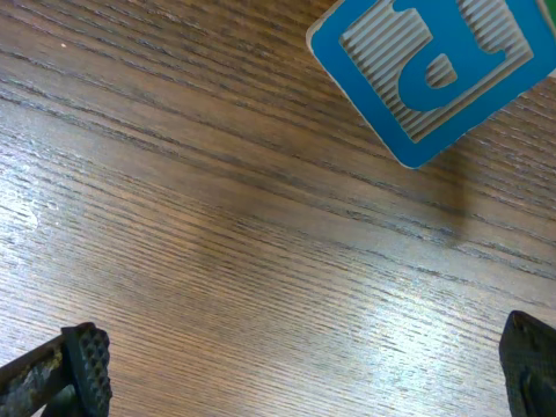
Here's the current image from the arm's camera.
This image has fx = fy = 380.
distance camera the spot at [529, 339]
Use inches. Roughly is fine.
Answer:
3
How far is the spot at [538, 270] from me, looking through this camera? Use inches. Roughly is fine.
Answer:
4
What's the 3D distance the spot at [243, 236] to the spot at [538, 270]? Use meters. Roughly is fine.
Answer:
0.09
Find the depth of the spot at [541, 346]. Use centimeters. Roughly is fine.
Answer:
7
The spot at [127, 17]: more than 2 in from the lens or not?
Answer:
yes
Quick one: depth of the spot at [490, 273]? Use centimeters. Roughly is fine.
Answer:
11
